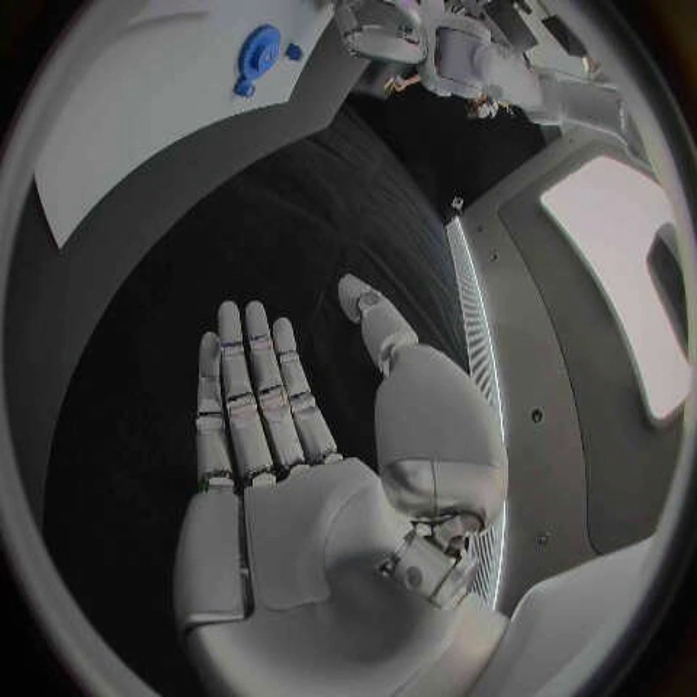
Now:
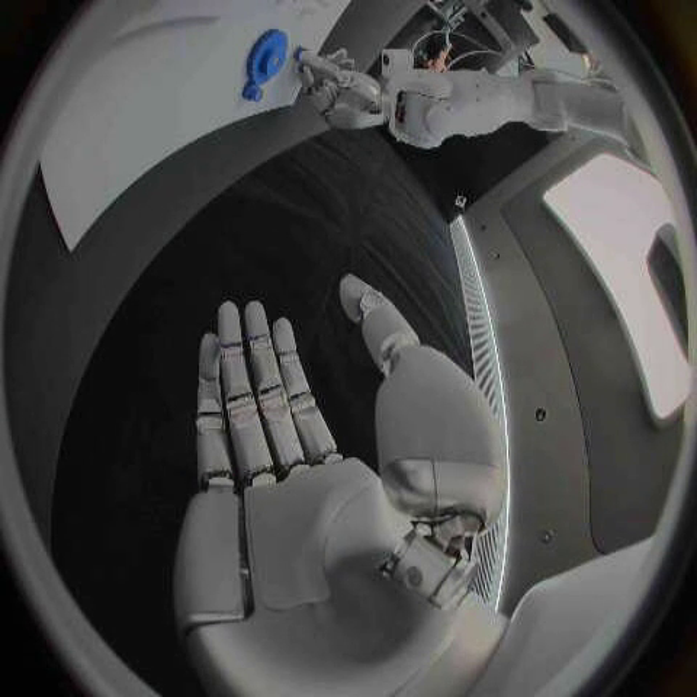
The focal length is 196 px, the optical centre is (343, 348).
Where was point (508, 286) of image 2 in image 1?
[505, 288]
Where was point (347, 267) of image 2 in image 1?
[345, 267]
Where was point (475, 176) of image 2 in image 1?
[472, 177]
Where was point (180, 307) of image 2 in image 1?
[174, 306]
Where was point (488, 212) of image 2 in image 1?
[485, 214]
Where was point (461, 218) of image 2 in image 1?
[457, 220]
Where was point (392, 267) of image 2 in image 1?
[389, 268]
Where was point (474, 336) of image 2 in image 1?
[470, 338]
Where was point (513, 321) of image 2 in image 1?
[509, 322]
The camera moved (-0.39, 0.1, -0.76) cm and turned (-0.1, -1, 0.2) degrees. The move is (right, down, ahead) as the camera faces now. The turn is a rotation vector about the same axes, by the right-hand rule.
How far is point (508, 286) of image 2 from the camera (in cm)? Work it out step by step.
Match in image 1: (505, 288)
Lens distortion: too large to triangulate
Estimated depth ≈ 138.3 cm
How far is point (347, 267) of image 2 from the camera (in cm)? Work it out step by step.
Match in image 1: (345, 267)
Lens distortion: too large to triangulate
Estimated depth ≈ 80.4 cm
